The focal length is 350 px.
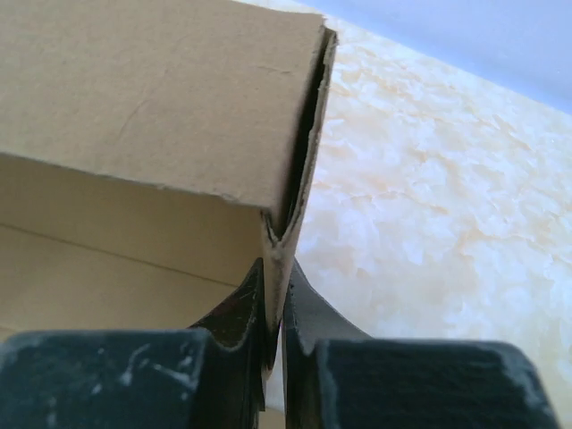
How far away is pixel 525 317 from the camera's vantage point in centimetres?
24.9

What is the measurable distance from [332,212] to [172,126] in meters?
0.22

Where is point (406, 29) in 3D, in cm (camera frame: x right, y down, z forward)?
(14.2, -22.1, 40.8)

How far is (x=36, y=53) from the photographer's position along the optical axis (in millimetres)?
70

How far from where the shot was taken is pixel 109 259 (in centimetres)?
21.2

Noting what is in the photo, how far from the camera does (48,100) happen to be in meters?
0.06

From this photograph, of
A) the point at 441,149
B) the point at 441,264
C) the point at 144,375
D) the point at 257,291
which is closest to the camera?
the point at 144,375

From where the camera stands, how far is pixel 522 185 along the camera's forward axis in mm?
315

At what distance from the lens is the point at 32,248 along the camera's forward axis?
0.709 ft

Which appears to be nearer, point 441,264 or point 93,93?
point 93,93

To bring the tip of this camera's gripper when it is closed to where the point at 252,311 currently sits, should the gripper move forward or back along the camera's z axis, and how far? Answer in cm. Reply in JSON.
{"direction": "back", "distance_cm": 6.0}

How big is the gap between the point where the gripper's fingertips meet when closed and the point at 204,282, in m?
0.08

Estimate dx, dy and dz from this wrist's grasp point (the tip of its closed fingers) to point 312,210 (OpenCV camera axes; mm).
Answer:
(24, -26, 123)

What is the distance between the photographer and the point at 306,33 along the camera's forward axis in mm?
79

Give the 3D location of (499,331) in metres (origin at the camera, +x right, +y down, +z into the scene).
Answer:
(0.148, 0.079, 0.241)

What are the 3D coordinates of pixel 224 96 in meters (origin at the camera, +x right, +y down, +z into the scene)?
(-0.012, -0.024, 0.068)

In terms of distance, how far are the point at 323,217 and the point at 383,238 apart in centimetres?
4.9

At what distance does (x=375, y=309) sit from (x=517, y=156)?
0.734 feet

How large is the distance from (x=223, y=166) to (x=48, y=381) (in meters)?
0.04

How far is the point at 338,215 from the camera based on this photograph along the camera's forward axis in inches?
10.74

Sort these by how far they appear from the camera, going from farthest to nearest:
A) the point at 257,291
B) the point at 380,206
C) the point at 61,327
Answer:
the point at 380,206 → the point at 61,327 → the point at 257,291

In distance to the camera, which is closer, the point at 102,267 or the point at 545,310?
the point at 102,267

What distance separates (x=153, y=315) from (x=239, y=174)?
0.17 metres

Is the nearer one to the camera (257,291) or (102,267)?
(257,291)

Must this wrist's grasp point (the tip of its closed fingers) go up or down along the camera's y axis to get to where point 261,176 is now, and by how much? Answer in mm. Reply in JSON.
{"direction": "up", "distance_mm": 27}

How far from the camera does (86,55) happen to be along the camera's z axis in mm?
70

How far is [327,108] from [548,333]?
25.7 cm
